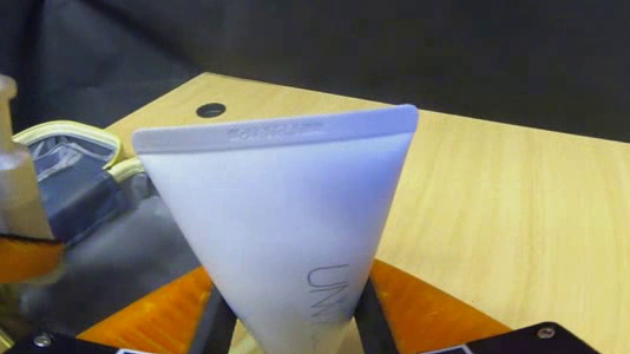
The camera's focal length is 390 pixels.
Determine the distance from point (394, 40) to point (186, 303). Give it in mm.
237

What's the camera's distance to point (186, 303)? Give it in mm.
118

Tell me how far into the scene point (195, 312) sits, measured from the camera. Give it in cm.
11.4

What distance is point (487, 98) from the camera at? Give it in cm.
26.4

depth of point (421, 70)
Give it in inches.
10.6

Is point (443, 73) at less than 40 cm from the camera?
yes

